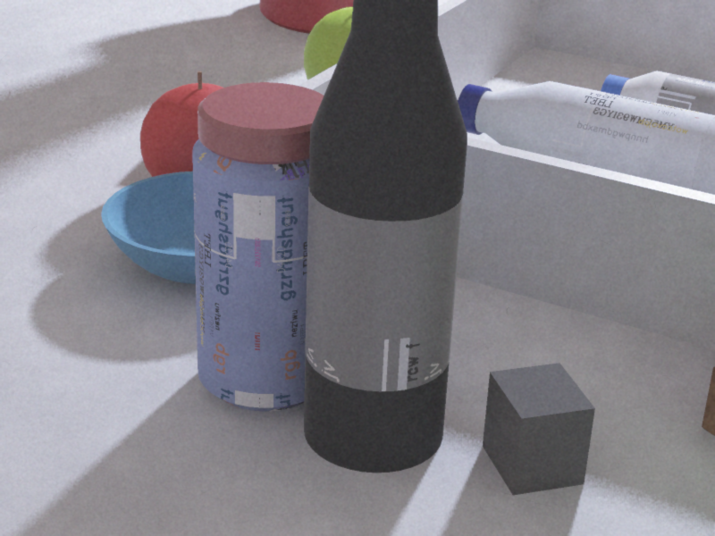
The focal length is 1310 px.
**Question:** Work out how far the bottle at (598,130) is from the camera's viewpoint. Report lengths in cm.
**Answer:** roughly 76.3 centimetres

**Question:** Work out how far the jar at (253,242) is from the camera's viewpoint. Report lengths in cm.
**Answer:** roughly 52.8 centimetres

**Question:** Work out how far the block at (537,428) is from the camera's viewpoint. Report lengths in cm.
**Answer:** roughly 51.5 centimetres

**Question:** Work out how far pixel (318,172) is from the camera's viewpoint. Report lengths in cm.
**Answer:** roughly 49.1 centimetres

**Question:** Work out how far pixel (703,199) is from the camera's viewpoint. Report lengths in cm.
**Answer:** roughly 60.7 centimetres

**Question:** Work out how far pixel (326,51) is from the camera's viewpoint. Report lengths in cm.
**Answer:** roughly 85.6 centimetres

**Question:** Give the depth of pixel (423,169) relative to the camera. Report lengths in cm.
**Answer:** roughly 47.7 centimetres

